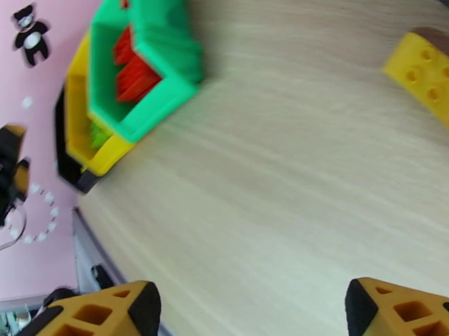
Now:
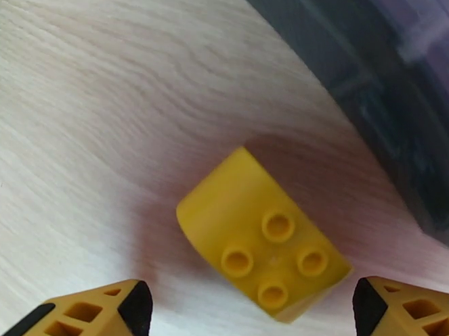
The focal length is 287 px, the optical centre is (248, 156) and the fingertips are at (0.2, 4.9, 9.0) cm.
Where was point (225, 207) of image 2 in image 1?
[403, 54]
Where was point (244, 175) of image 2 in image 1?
[410, 41]
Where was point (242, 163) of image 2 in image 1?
[409, 37]
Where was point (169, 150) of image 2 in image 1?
[374, 44]
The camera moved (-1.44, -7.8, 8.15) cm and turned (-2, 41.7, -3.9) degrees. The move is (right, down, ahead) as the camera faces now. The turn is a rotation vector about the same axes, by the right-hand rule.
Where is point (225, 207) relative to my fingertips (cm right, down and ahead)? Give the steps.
Same point in image 1: (403, 54)
Lens distortion: too large to triangulate
Estimated depth ≈ 8.4 cm
Right of the camera = (x - centre x) * depth / focal length = (225 - 248) * 8.4 / 287 = -0.7 cm
Down from the camera = (y - centre y) * depth / focal length = (207 - 156) * 8.4 / 287 = 1.5 cm
Offset = (right, down, depth) - fingertips = (-0.7, 1.5, 8.4) - (0.2, 4.9, 9.0) = (-0.9, -3.4, -0.6) cm
Between the fingers? no
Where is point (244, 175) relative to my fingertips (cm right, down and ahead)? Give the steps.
Same point in image 1: (410, 41)
Lens distortion: too large to triangulate
Estimated depth ≈ 8.5 cm
Right of the camera = (x - centre x) * depth / focal length = (244 - 248) * 8.5 / 287 = -0.1 cm
Down from the camera = (y - centre y) * depth / focal length = (175 - 156) * 8.5 / 287 = 0.6 cm
Offset = (right, down, depth) - fingertips = (-0.1, 0.6, 8.5) - (0.2, 4.9, 9.0) = (-0.3, -4.3, -0.5) cm
Between the fingers? no
